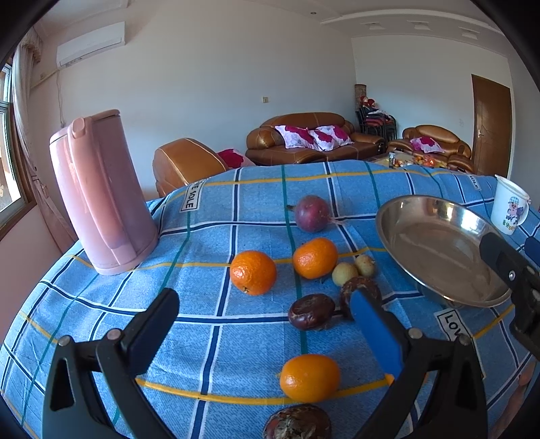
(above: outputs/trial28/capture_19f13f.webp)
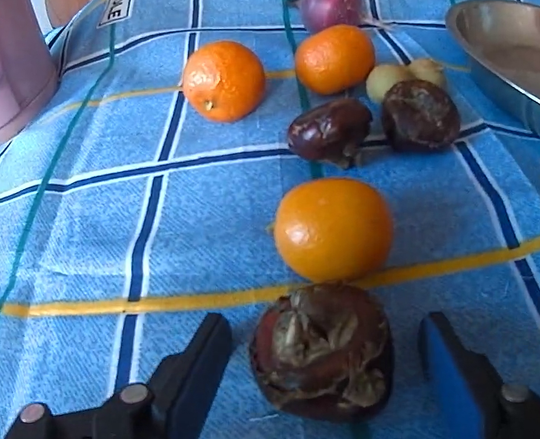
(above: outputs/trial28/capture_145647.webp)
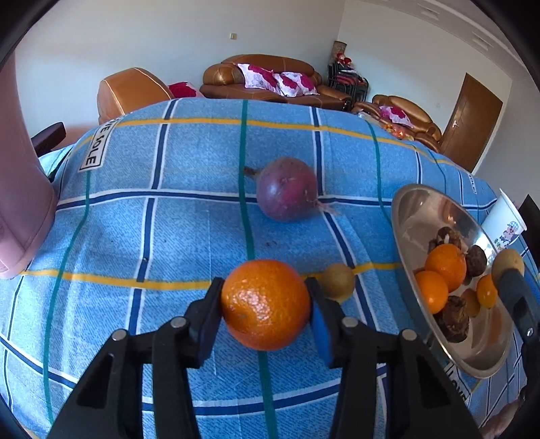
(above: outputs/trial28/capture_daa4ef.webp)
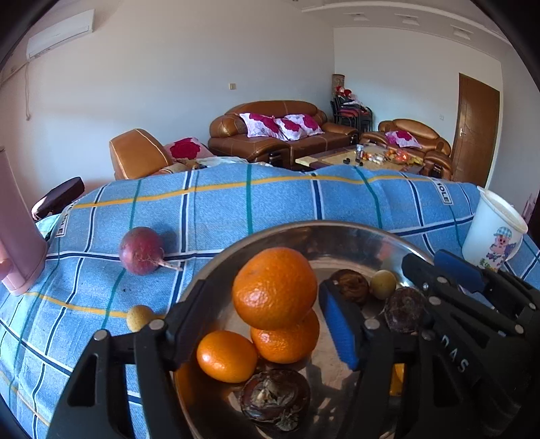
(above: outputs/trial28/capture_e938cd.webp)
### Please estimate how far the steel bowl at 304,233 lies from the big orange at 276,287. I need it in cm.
11 centimeters

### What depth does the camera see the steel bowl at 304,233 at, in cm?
20 centimeters

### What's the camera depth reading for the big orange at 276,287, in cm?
9 centimeters

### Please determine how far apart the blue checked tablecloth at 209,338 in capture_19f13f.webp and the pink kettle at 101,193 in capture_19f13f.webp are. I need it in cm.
18 centimeters

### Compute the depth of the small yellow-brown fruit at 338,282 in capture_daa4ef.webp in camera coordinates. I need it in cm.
12 centimeters

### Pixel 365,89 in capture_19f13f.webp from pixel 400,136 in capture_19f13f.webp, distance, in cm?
126 centimeters

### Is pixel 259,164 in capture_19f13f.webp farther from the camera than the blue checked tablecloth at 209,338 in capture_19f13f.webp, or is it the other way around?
Pixel 259,164 in capture_19f13f.webp

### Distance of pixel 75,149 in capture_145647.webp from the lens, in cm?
21 centimeters

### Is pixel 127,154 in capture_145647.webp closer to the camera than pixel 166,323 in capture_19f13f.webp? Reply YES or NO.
NO

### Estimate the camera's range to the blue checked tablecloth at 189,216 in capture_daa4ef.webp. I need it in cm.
15 centimeters

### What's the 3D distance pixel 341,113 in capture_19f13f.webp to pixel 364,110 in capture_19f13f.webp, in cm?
47 centimeters

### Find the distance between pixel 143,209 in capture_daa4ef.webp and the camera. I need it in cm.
15 centimeters

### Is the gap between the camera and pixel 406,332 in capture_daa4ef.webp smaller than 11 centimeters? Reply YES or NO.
YES

